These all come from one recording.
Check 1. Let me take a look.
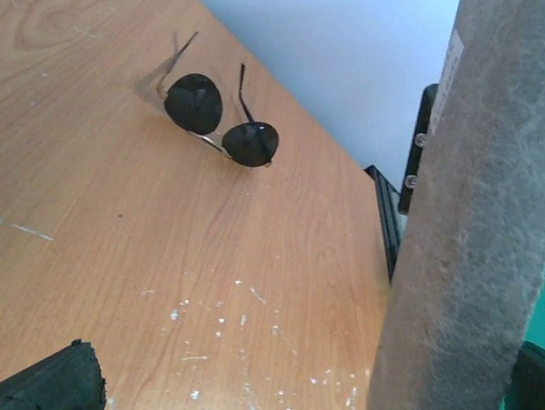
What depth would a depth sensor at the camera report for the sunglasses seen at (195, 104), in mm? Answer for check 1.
410 millimetres.
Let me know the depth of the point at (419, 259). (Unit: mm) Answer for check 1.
99 millimetres.
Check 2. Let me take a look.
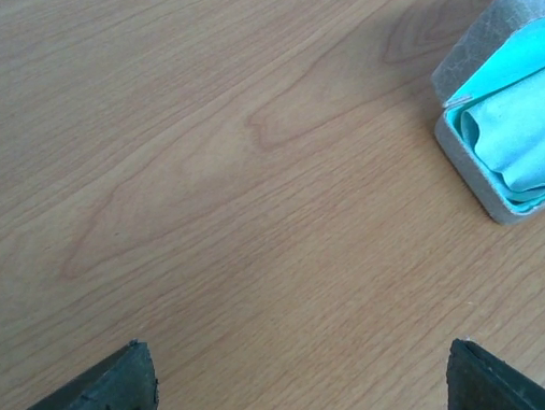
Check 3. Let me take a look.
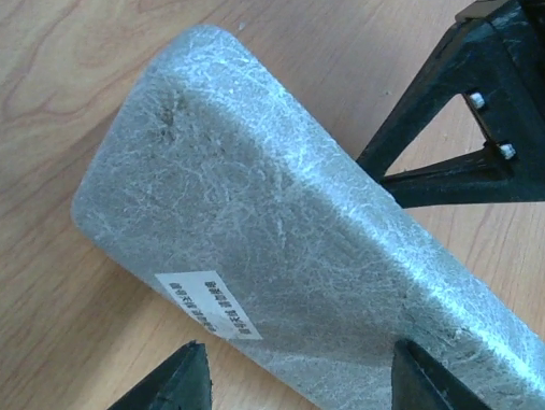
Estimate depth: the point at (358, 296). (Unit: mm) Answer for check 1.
519 millimetres.
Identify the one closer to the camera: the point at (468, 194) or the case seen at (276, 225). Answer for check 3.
The case seen at (276, 225).
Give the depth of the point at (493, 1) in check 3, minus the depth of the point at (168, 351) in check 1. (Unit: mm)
-142 millimetres.
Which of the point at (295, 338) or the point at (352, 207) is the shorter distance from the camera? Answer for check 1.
The point at (295, 338).
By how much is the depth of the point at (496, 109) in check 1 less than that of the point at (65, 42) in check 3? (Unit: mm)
73 millimetres.
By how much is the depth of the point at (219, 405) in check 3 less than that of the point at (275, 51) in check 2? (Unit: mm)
103 millimetres.
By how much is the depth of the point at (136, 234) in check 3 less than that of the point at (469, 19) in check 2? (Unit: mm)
157 millimetres.
